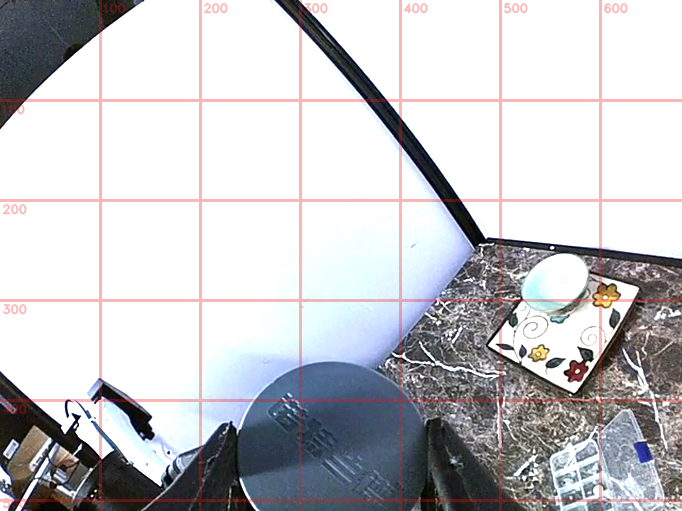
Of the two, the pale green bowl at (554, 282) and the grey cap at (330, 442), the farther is the pale green bowl.
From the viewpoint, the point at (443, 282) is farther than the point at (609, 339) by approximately 47.7cm.
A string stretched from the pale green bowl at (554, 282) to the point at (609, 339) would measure 14.5cm.
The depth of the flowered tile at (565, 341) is 47.9cm.
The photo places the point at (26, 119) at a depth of 51.0cm.
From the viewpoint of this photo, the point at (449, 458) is 6.8cm away.
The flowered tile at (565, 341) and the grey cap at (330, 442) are 54.6cm apart.
